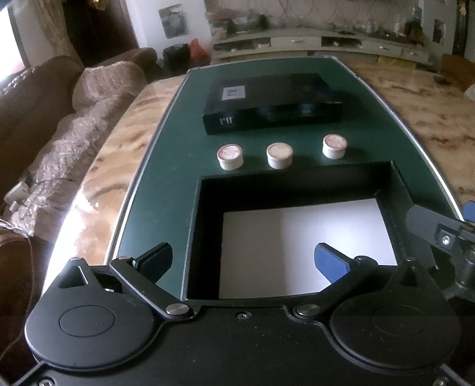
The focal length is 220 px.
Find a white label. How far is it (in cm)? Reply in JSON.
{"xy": [230, 93], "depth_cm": 43.1}
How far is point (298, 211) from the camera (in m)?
0.280
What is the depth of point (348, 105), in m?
0.434
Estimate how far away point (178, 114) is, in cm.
49.8
